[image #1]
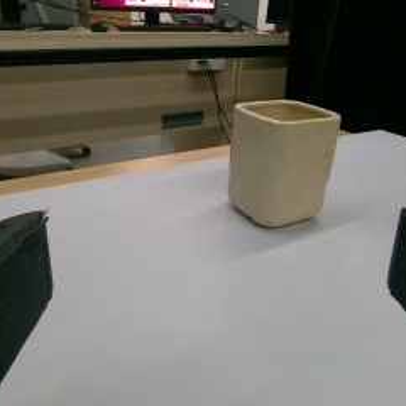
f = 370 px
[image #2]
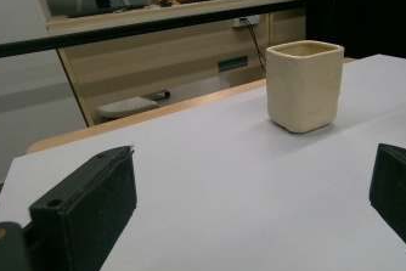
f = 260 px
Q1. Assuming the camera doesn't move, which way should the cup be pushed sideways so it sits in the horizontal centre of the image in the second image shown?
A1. left

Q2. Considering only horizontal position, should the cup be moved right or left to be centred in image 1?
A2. left

